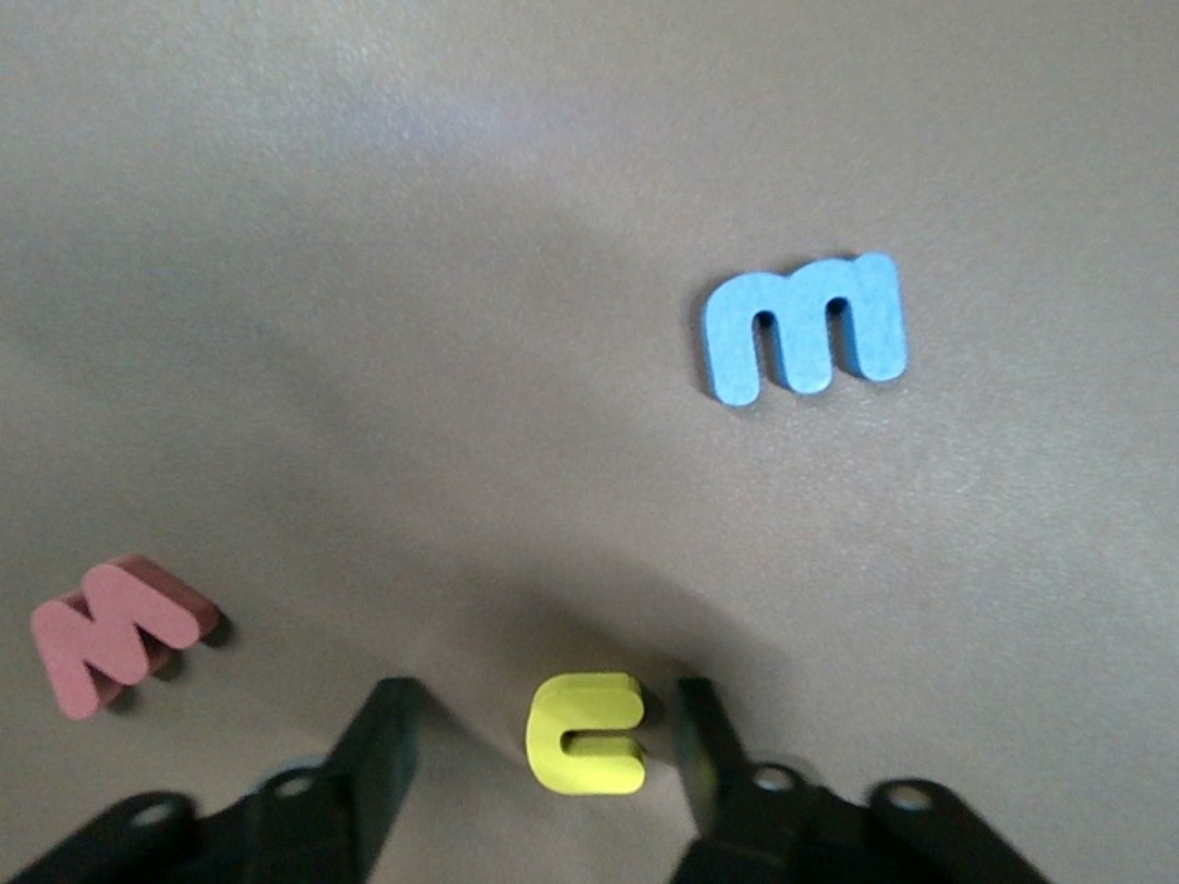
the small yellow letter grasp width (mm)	23
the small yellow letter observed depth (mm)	145
